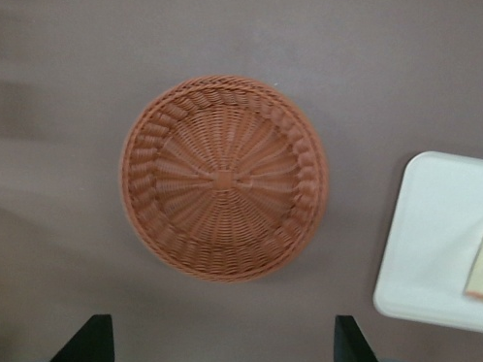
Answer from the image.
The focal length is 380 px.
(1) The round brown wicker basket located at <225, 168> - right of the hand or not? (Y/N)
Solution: N
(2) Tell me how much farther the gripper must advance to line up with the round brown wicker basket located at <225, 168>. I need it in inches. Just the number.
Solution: 16.1
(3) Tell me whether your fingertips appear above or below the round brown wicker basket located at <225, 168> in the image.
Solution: below
